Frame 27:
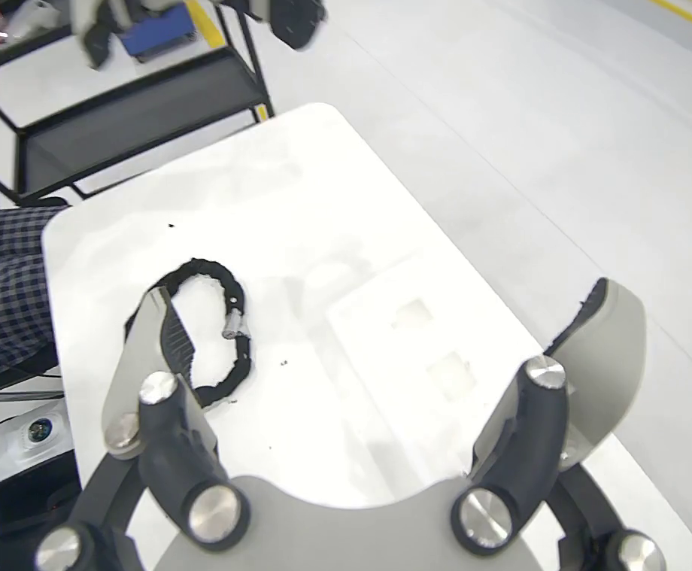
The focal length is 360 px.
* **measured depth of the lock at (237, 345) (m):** 0.50
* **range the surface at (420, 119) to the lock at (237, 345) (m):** 1.40
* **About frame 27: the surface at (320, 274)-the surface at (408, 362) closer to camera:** surface at (408, 362)
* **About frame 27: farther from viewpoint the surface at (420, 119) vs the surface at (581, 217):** surface at (420, 119)
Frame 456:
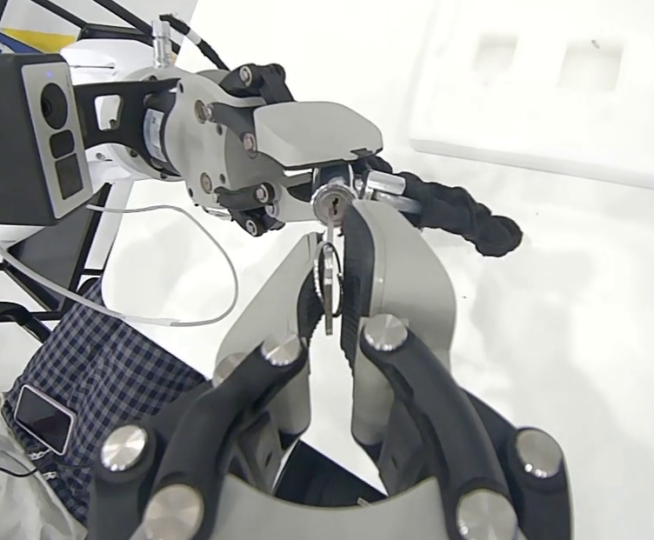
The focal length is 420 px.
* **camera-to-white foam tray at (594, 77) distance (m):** 0.36
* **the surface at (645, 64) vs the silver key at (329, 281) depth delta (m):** 0.23
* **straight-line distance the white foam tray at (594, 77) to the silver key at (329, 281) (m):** 0.41
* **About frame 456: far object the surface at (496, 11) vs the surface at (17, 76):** surface at (496, 11)
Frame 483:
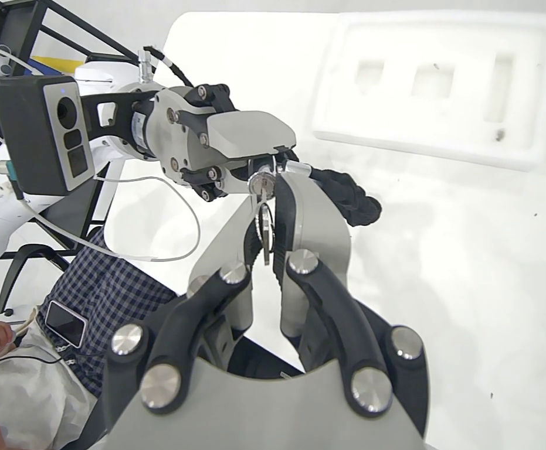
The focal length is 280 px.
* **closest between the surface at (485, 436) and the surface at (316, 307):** surface at (316, 307)
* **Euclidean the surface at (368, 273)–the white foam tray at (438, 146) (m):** 0.21
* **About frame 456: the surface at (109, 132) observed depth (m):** 0.25
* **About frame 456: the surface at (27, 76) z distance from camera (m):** 0.16
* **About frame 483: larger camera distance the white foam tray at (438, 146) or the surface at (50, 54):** surface at (50, 54)
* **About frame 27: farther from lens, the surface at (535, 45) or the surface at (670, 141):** surface at (535, 45)
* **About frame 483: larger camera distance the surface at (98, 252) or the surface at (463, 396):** surface at (98, 252)
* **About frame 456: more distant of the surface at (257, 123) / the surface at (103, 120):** surface at (103, 120)
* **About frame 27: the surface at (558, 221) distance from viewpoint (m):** 1.25
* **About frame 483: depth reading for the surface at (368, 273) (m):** 0.44
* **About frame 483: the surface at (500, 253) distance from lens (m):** 0.37
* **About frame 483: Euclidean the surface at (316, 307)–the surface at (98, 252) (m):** 0.84
